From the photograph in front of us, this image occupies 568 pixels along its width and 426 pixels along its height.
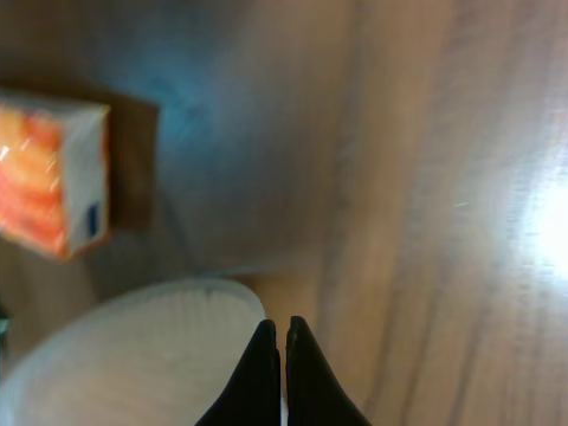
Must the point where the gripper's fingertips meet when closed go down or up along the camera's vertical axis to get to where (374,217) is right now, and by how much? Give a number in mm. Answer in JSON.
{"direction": "up", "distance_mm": 33}

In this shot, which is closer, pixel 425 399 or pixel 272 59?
pixel 272 59

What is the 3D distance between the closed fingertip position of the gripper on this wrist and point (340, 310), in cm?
4.8

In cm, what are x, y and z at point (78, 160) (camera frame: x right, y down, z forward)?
(-6.8, -1.7, 12.5)

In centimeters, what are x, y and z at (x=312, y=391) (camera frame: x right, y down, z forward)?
(0.5, 2.8, 6.1)

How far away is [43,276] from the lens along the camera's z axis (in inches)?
6.98

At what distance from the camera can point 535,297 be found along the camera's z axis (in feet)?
0.38

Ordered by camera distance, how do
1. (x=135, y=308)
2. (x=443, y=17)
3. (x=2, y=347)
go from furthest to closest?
1. (x=2, y=347)
2. (x=135, y=308)
3. (x=443, y=17)

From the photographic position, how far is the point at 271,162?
4.96 inches

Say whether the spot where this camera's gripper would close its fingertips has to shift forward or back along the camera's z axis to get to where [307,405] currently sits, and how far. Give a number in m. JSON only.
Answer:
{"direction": "back", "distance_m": 0.037}

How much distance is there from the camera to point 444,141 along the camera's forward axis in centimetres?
10.9

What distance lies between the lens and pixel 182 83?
0.412 feet

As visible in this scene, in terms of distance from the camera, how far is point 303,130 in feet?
0.39

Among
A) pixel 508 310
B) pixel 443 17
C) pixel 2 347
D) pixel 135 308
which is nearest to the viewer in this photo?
pixel 443 17

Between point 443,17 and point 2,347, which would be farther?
point 2,347

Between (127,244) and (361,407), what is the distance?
11.3 centimetres

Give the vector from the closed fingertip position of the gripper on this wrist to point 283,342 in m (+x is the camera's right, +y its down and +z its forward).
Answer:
(0.002, 0.016, 0.054)

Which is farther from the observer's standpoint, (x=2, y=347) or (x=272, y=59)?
(x=2, y=347)

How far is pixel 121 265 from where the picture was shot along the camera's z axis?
160 mm

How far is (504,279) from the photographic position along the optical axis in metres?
0.12

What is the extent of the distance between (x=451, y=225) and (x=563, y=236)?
0.03m

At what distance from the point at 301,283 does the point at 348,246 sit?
0.02 meters

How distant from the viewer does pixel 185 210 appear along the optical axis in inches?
5.59

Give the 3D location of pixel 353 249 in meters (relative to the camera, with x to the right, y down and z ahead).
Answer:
(0.023, 0.012, 0.128)

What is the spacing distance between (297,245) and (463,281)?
2.12 inches

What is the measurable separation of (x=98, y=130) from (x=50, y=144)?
1.9cm

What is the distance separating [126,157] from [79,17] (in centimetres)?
4.9
